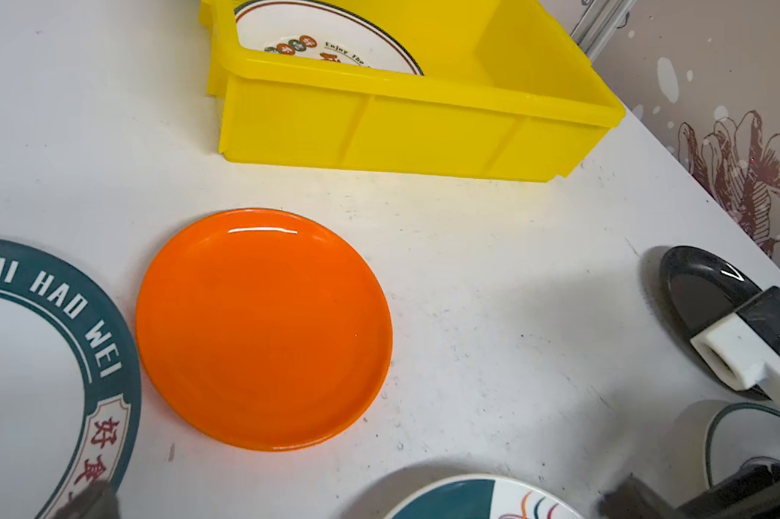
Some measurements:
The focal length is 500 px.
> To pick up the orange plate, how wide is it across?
150 millimeters
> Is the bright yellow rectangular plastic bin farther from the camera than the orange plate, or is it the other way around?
The bright yellow rectangular plastic bin
